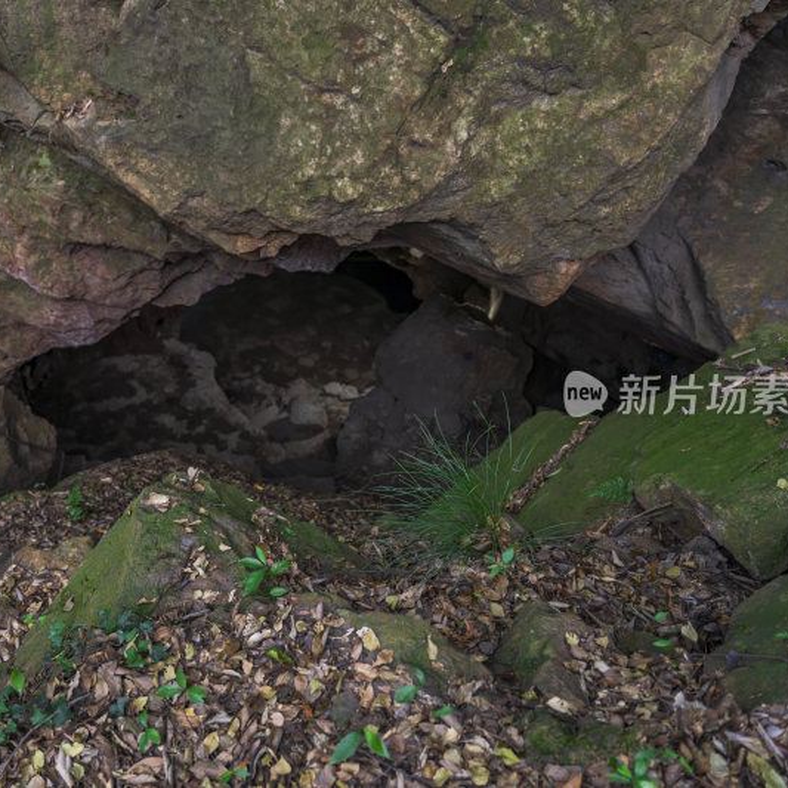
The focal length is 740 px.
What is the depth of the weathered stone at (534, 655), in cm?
218.0
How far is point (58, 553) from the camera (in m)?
3.34
